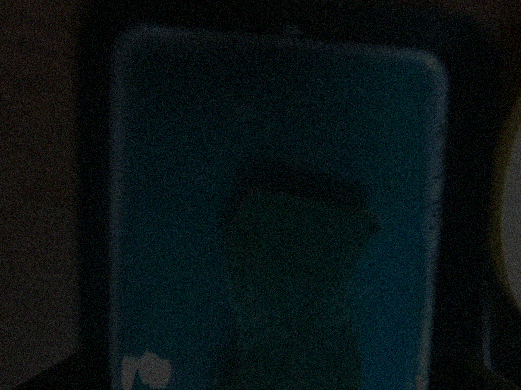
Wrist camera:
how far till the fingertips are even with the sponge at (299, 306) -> Approximately 87 mm.
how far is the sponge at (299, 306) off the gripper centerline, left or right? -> It comes to 14 mm to the right.
